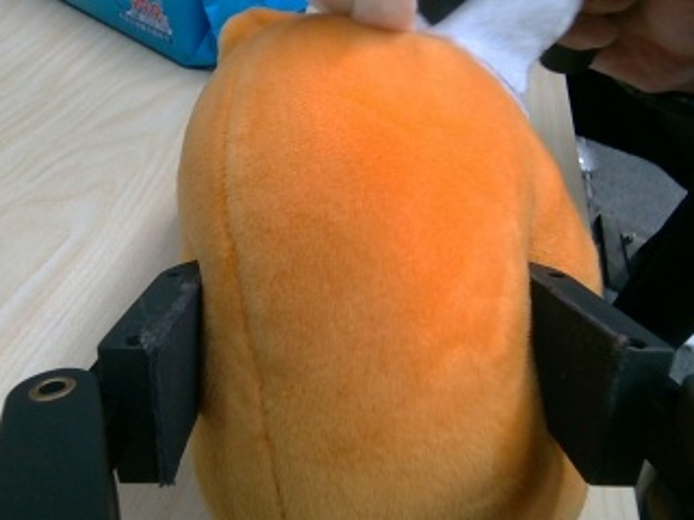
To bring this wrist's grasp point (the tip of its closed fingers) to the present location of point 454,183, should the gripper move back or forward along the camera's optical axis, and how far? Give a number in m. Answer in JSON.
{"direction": "back", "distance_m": 0.023}

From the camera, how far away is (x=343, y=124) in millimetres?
81

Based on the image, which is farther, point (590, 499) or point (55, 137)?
point (55, 137)

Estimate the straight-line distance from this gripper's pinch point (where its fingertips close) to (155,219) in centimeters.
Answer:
11.8

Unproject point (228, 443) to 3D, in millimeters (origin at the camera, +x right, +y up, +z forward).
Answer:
(-20, -30, 76)

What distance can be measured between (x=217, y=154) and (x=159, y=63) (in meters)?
0.221

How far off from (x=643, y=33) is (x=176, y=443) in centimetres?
23.0

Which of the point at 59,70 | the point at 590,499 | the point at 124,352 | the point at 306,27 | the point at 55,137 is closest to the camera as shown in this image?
the point at 124,352

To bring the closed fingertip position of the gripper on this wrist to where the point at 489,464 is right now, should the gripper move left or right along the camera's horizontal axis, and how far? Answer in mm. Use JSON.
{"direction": "right", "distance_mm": 20}

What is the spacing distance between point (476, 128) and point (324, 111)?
32mm

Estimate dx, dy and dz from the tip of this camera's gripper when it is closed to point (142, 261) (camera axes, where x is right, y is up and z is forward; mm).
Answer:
(-83, 7, 66)

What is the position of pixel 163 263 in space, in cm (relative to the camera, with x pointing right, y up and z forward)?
(-7.3, -0.1, 18.2)

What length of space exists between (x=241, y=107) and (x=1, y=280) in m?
0.134

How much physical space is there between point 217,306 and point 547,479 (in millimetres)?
63

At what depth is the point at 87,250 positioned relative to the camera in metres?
0.176

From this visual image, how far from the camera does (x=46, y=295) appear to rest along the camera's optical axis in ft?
0.526

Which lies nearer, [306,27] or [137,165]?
[306,27]

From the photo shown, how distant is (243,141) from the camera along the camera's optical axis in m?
0.080

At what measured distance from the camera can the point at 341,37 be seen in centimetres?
9.4

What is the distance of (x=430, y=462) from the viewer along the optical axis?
70 mm

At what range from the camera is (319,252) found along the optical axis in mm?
75

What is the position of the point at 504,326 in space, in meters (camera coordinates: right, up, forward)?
(0.026, -0.011, 0.080)

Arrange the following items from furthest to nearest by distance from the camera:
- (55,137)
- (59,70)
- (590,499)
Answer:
1. (59,70)
2. (55,137)
3. (590,499)

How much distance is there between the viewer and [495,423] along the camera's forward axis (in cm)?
7.6

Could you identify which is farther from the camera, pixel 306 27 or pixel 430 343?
pixel 306 27

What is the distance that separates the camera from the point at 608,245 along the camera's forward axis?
1.354m

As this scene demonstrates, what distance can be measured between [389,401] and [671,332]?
46.4cm
